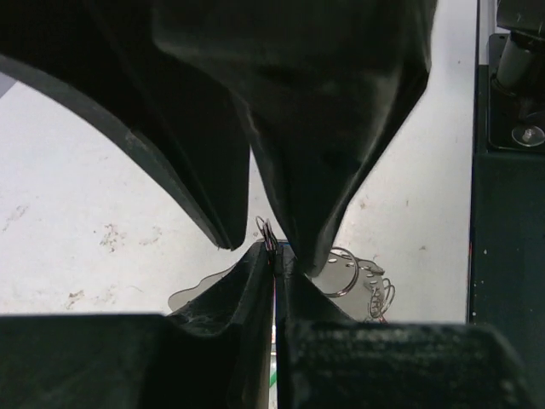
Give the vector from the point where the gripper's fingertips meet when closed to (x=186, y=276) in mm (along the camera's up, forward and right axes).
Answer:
(-50, 204, -82)

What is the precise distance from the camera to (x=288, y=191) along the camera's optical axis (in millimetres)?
88

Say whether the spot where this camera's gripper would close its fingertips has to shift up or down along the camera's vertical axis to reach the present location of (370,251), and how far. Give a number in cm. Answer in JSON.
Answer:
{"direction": "down", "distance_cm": 2.4}

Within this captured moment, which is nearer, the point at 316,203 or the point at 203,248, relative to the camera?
the point at 316,203

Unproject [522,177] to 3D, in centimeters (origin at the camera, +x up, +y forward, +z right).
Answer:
(2.6, 34.2, 24.0)

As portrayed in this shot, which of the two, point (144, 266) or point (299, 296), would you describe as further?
point (144, 266)

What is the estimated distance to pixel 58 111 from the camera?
0.557 metres

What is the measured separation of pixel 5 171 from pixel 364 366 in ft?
1.947

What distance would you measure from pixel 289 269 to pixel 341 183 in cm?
4.0

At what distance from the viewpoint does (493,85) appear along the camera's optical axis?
0.403m

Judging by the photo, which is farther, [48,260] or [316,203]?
[48,260]

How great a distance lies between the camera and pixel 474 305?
0.286 m

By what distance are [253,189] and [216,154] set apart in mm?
275

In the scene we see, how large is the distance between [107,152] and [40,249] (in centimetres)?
14.3

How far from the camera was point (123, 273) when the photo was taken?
0.369 m

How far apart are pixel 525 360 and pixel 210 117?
0.286 m

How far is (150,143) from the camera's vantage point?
0.301ft

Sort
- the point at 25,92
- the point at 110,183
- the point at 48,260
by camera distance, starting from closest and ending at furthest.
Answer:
the point at 48,260, the point at 110,183, the point at 25,92

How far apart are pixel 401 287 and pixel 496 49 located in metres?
0.338

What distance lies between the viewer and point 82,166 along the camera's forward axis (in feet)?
1.556

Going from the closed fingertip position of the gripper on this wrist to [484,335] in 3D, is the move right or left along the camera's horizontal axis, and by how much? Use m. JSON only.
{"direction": "right", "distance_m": 0.018}

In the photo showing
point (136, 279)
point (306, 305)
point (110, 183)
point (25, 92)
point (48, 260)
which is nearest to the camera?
point (306, 305)

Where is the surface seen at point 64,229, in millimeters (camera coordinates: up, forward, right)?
(-28, 418, -233)

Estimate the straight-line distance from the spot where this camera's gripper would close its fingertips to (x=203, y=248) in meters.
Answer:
0.231

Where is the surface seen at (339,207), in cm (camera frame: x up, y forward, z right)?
(-0.1, 8.9, 1.6)

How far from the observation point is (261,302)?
4.08 inches

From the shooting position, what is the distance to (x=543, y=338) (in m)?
0.263
